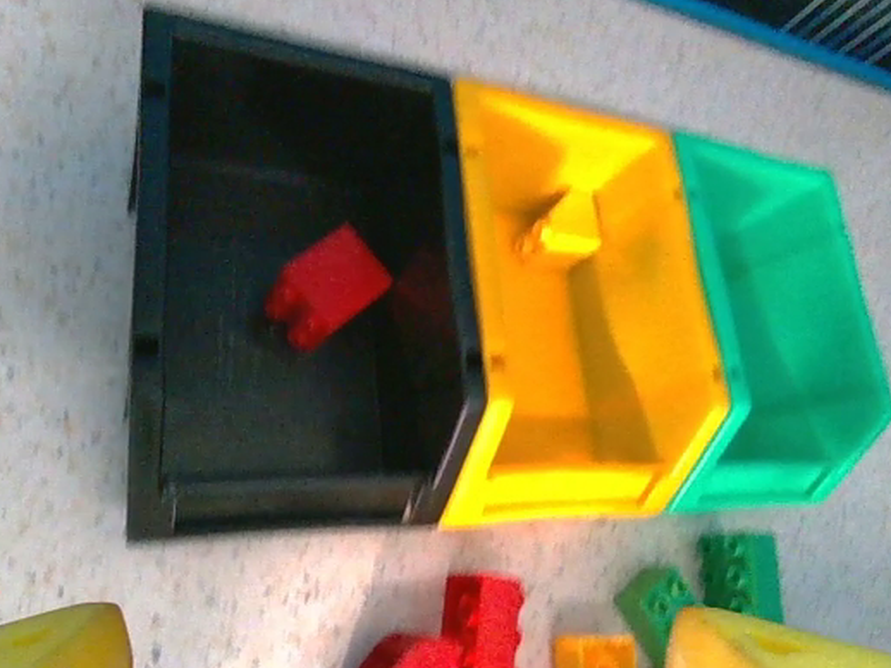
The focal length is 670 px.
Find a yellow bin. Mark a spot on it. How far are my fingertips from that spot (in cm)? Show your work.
Where the fingertips would meet: at (396, 643), depth ~ 9.3 cm
Yellow bin: at (606, 388), depth ~ 34.4 cm
Ahead = object depth - fingertip depth = 34.4 - 9.3 = 25.1 cm
Right of the fingertips ~ 11.1 cm
Down from the fingertips ~ -3.9 cm
Straight-line distance = sqrt(ahead**2 + right**2 + down**2) = sqrt(25.1**2 + 11.1**2 + (-3.9)**2) = 27.7 cm
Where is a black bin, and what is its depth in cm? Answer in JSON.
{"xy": [274, 143], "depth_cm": 29.4}
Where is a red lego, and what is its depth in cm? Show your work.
Location: (336, 278)
Edges: (280, 321), (370, 251)
Size in pixels = sqrt((370 - 280)**2 + (321 - 251)**2) = 114 px
Actual size ~ 4.9 cm
Distance from the camera = focal length * actual size / size in pixels = 670 * 4.9 / 114 = 28.8 cm
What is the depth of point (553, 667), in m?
0.314
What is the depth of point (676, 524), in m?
0.366
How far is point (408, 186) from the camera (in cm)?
28.7
